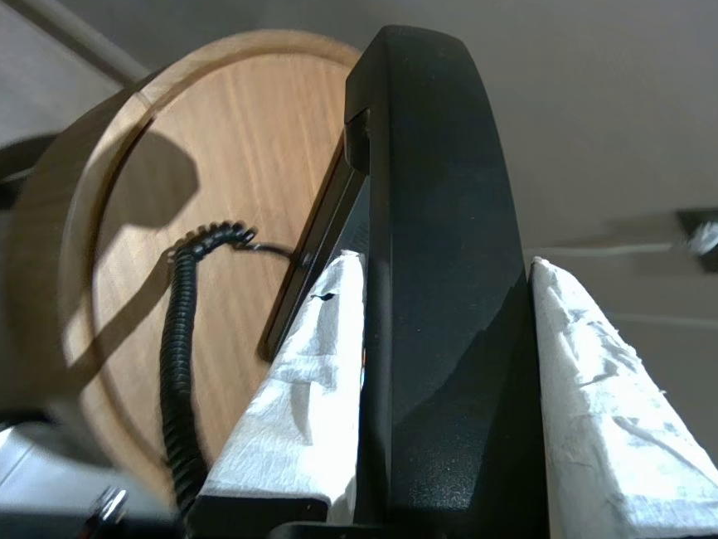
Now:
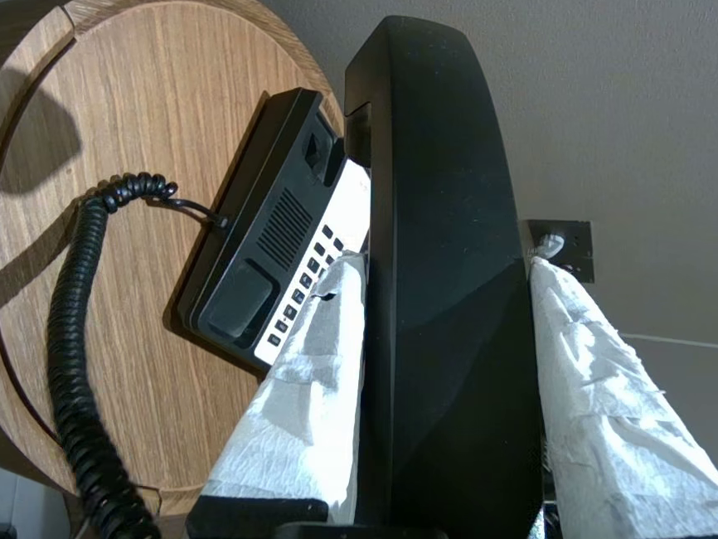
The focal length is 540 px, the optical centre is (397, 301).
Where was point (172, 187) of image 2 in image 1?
[253, 232]
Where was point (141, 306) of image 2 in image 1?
[234, 343]
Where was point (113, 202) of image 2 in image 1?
[200, 251]
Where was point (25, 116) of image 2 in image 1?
[114, 193]
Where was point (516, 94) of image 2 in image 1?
[633, 76]
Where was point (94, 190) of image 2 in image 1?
[183, 241]
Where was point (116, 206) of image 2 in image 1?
[203, 254]
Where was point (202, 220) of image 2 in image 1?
[289, 259]
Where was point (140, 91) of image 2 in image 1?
[218, 150]
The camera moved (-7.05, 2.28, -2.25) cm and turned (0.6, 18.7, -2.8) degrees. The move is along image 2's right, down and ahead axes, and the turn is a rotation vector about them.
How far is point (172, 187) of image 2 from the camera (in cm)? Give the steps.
Same point in image 1: (253, 232)
Lens distortion: small
Corrected for the turn = (253, 232) rotated by (-0.6, -18.7, 2.8) degrees = (43, 214)
Shift in x = 43 - 172 = -129 px
Pixels from centre = 43 - 397 = -354 px
Depth = (focal length * move right - pixels from centre * move ahead) / shift = (540 * (-7.05) - (-354) * (-2.25)) / (-129) = (-3807 - 796.5) / (-129) = -4603.5 / (-129) = 35.7 cm
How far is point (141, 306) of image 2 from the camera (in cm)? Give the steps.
Same point in image 1: (234, 343)
Lens distortion: small
Corrected for the turn = (234, 343) rotated by (-0.6, -18.7, 2.8) degrees = (9, 342)
Shift in x = 9 - 141 = -132 px
Pixels from centre = 9 - 397 = -388 px
Depth = (focal length * move right - pixels from centre * move ahead) / shift = (540 * (-7.05) - (-388) * (-2.25)) / (-132) = (-3807 - 873) / (-132) = -4680 / (-132) = 35.5 cm
